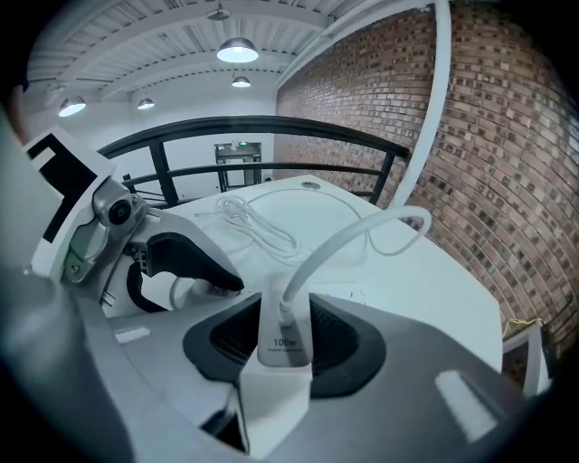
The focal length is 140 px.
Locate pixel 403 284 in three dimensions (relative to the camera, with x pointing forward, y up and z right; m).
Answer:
(0.177, -0.092, 0.190)

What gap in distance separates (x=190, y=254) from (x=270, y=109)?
5775mm

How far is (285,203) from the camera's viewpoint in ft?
1.110

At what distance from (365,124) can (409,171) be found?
2.435 ft

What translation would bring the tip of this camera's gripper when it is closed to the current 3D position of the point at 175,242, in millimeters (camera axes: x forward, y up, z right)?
(-6, 41, -91)

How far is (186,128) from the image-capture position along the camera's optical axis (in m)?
0.409

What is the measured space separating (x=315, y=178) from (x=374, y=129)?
1.100m

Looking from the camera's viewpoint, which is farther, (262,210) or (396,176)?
(396,176)

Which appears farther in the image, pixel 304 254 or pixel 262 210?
pixel 262 210

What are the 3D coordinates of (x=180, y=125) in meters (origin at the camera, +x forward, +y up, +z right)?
(0.390, 0.422, -0.438)

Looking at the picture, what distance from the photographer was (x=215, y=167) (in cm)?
57.1

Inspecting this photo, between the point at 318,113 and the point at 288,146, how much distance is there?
5.588 ft

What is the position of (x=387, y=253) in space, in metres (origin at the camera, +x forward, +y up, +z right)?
(0.231, -0.049, 0.194)

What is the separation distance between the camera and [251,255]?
0.204m

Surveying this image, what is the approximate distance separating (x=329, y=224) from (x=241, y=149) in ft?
18.442

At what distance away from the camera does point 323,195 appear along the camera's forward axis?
15.55 inches

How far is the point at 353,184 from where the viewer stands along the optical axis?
1.406 meters

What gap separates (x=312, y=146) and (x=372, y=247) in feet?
7.918

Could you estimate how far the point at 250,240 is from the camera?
22.8 centimetres

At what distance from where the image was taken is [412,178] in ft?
2.227

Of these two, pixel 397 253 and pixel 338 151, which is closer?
pixel 397 253

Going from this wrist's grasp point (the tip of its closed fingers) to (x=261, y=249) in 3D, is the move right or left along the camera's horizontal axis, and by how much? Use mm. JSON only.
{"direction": "left", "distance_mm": 36}

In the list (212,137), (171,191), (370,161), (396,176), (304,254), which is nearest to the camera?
(304,254)

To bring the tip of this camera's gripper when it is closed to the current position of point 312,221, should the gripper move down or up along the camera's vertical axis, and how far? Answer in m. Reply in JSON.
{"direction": "up", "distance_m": 0.069}

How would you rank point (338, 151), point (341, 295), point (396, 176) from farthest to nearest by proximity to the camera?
point (338, 151)
point (396, 176)
point (341, 295)

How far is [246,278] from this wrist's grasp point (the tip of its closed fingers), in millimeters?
83

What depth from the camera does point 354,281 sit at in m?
0.183
